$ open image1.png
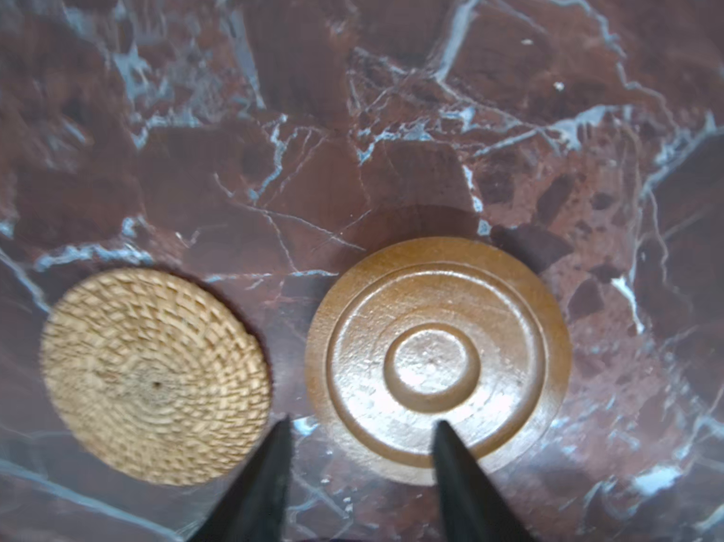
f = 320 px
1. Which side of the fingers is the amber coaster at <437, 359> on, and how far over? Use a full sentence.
Measured sideways from the fingers, the position of the amber coaster at <437, 359> is 33 mm to the right.
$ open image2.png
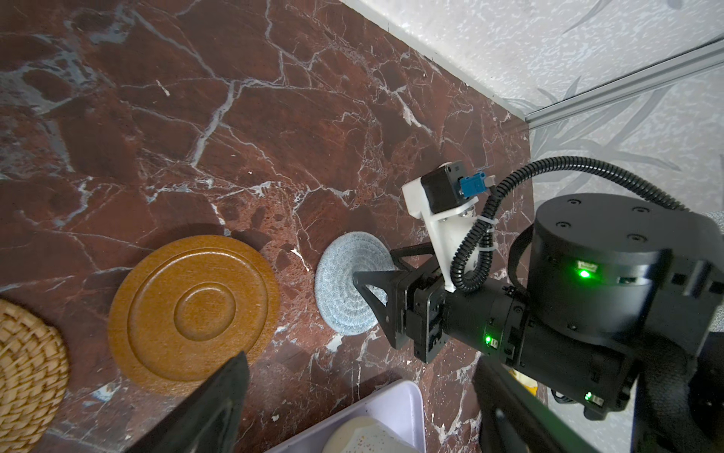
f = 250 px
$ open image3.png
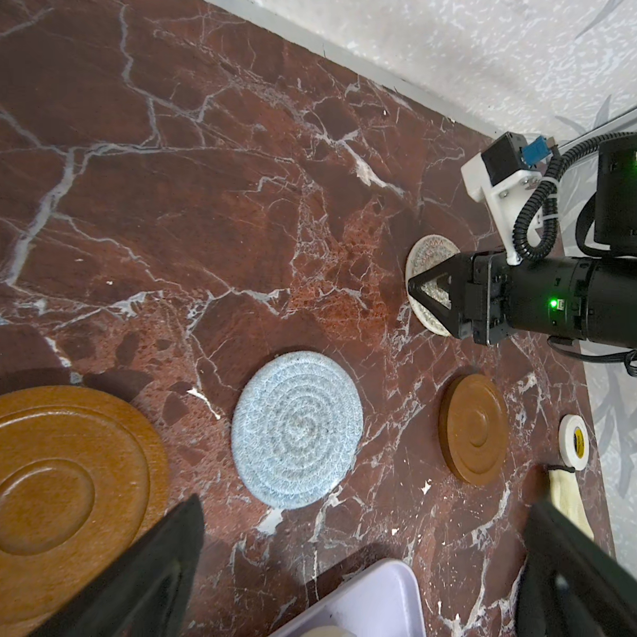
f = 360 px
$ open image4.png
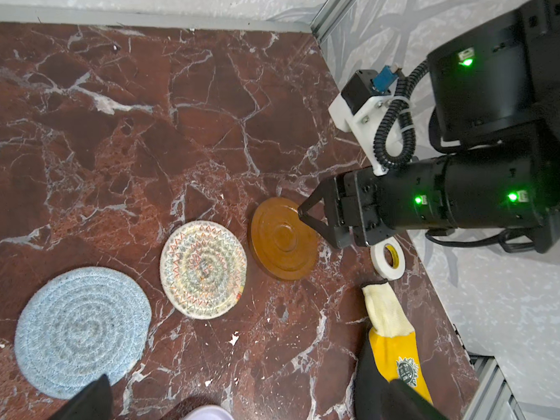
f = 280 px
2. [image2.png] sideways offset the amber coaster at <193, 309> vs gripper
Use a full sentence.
Taken left-right from the claw, the amber coaster at <193, 309> is located 124 mm to the left.
